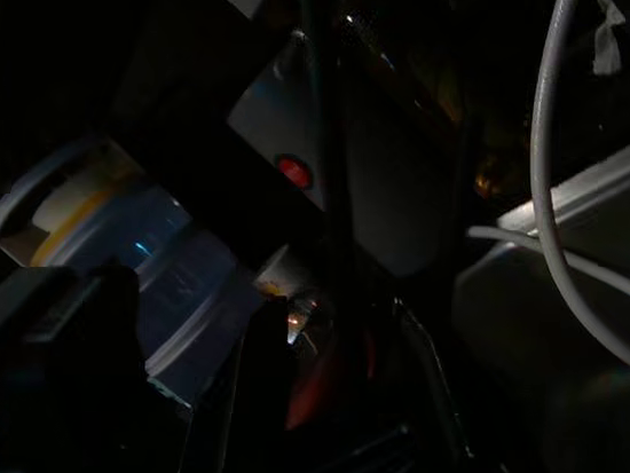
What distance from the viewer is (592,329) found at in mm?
272

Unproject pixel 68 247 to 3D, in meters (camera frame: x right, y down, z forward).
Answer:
(-0.361, 0.017, 0.679)

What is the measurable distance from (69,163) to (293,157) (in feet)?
1.51

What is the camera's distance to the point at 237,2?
0.50 metres

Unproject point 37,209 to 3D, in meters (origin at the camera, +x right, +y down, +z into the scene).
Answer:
(-0.429, -0.043, 0.715)

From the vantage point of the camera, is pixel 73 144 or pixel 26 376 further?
pixel 73 144

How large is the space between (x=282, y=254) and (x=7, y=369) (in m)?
0.62

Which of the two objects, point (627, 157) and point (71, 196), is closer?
point (627, 157)

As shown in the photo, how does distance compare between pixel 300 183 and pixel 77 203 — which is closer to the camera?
pixel 300 183

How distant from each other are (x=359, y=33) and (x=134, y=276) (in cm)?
34.2

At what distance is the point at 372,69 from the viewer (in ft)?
1.36

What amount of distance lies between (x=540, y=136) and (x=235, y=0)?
1.190ft

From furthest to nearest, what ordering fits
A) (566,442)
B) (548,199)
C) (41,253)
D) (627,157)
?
(41,253) → (566,442) → (627,157) → (548,199)

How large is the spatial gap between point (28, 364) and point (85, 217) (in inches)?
25.97

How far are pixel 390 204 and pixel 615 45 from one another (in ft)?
0.69

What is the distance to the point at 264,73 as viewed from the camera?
1.359 ft

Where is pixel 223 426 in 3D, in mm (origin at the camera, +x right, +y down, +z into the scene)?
(-14, 29, 71)

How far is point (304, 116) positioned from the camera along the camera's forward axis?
0.41 metres

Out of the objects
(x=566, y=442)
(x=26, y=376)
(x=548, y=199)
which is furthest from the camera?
(x=566, y=442)

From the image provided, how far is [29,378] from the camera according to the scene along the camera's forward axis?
0.10 meters

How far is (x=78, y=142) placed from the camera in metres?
0.73

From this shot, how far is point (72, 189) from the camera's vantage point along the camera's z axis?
706 mm

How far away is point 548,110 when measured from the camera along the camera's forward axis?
280 millimetres
